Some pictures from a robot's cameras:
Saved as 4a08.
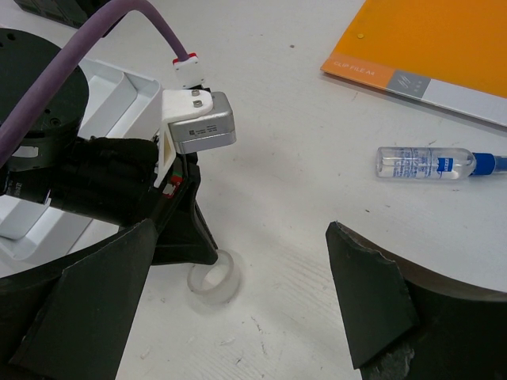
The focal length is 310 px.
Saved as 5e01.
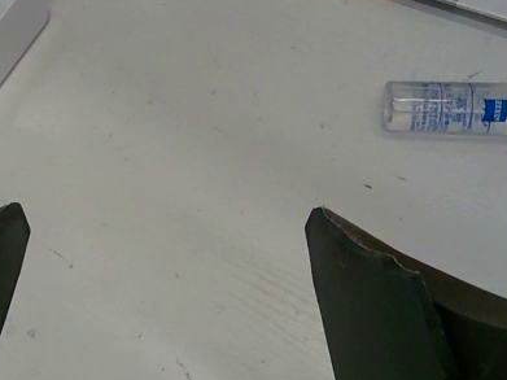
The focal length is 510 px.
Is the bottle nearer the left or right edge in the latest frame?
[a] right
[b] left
[a]
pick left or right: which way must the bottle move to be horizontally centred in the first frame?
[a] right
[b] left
[b]
